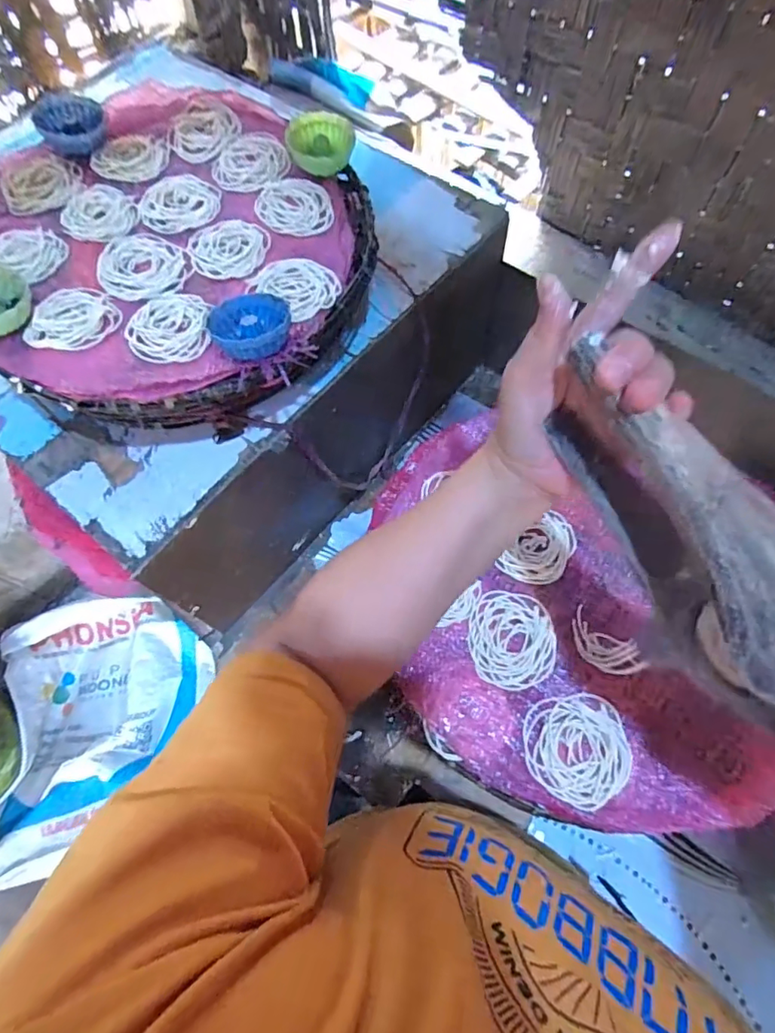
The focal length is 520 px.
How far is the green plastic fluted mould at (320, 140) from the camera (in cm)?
47.5
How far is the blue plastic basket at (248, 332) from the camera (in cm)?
38.0
